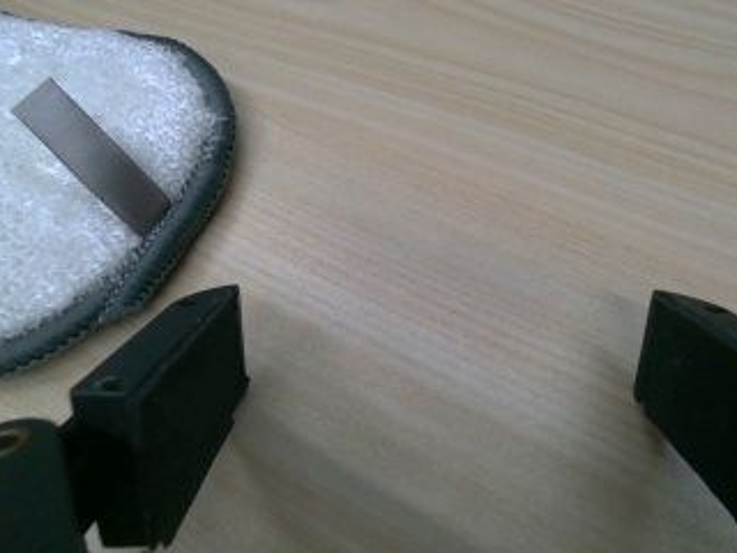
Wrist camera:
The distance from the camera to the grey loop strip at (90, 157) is 10.3 cm.
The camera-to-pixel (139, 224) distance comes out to 10.9 cm.
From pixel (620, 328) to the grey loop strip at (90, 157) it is 11.6 cm.
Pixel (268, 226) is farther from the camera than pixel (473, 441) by 2.6 cm.
